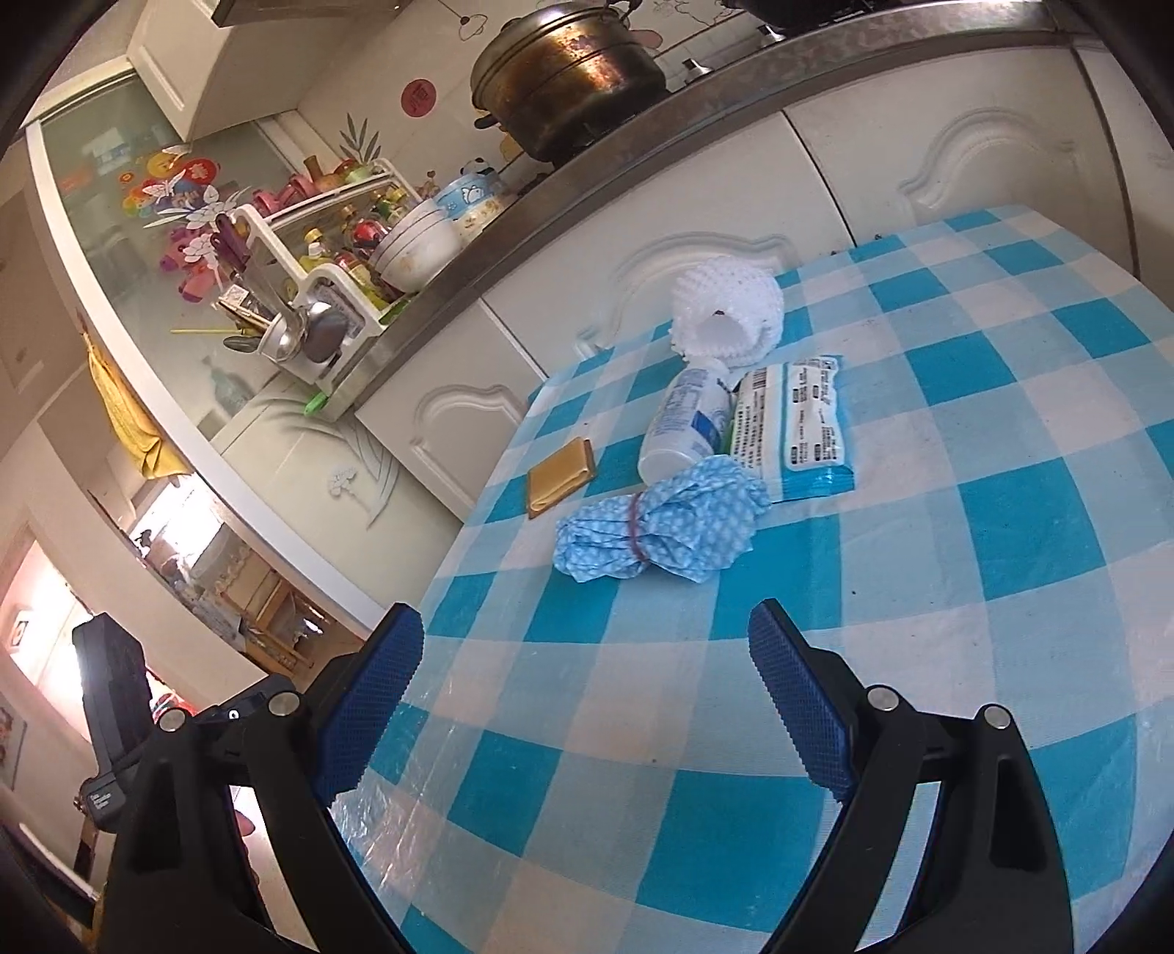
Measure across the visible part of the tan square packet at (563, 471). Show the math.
Real size ~ 6.4 cm
Opposite edges: (526, 498), (594, 451)
Size in the image = sqrt((594 - 526)**2 + (498 - 451)**2) = 83 px
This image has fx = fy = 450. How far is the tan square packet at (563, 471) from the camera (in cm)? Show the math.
Distance = focal length * real size / size in the image = 450 * 6.4 / 83 = 34.7 cm
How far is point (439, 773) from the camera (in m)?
0.20
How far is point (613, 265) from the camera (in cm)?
44.7
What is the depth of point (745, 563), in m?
0.19
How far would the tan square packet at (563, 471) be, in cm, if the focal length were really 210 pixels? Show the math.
Distance = focal length * real size / size in the image = 210 * 6.4 / 83 = 16.2 cm
